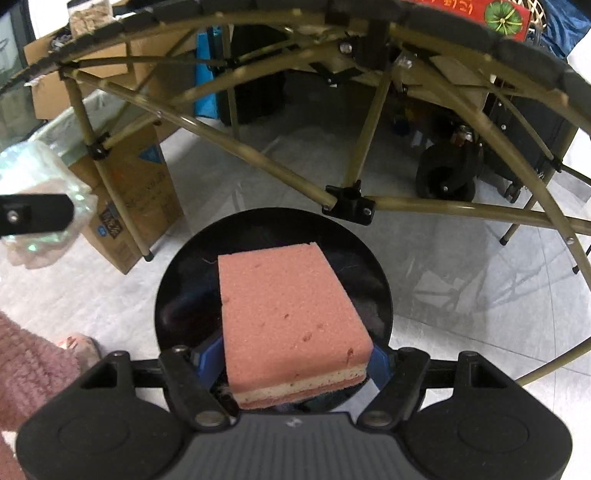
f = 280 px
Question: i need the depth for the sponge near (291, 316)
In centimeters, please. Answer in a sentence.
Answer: By my estimate, the sponge near (291, 316) is 12.7 centimeters from the camera.

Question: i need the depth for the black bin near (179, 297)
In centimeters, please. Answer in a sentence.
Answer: By my estimate, the black bin near (179, 297) is 26.6 centimeters from the camera.

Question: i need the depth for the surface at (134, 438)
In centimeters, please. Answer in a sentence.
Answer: By my estimate, the surface at (134, 438) is 4.0 centimeters from the camera.

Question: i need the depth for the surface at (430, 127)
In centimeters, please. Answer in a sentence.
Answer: By my estimate, the surface at (430, 127) is 101.5 centimeters from the camera.

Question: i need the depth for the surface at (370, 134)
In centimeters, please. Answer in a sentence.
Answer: By my estimate, the surface at (370, 134) is 29.3 centimeters from the camera.

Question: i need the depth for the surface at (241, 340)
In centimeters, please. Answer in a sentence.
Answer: By my estimate, the surface at (241, 340) is 11.5 centimeters from the camera.

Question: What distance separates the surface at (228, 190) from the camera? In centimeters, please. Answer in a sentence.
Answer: From where the picture was taken, the surface at (228, 190) is about 74.1 centimeters away.

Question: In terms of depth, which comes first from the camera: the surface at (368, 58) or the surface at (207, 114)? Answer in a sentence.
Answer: Depth-wise, of the surface at (368, 58) and the surface at (207, 114), the nearer is the surface at (368, 58).

